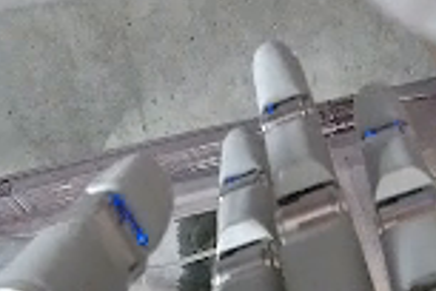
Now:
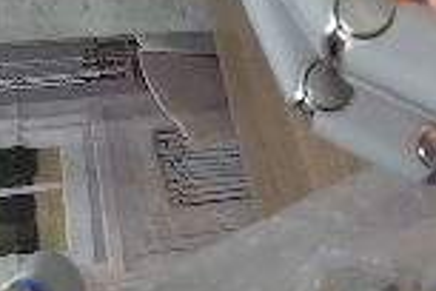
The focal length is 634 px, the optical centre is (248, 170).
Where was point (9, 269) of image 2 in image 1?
out of view
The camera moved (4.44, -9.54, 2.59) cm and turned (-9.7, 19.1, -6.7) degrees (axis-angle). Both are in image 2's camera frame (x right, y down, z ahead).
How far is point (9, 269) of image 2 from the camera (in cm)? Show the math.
Same point in image 1: out of view, so can't triangulate
Depth ≈ 67.3 cm
